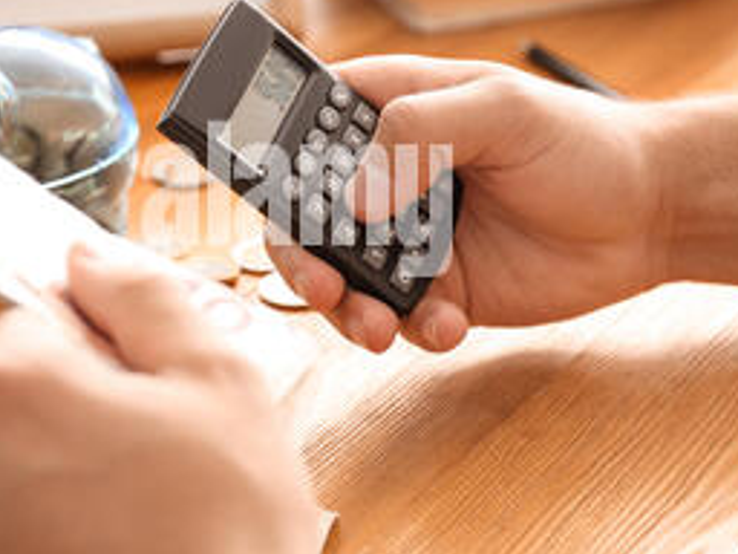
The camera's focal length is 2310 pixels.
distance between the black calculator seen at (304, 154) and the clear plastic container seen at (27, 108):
4.3 in.
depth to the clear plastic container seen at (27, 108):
30.0 in.
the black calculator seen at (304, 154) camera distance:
27.7 in.
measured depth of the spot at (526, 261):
28.5 in.
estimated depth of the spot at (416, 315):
28.1 in.
